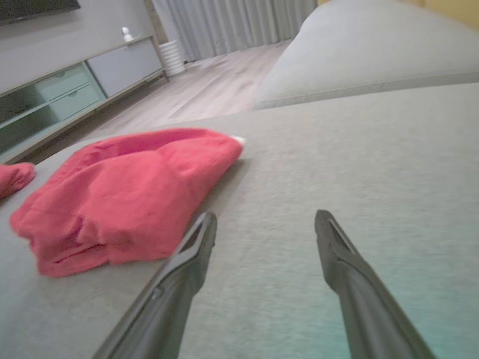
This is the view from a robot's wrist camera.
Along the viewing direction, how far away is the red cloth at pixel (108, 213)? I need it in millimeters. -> 162 mm.
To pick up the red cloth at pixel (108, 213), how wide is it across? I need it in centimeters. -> 16.7 cm.
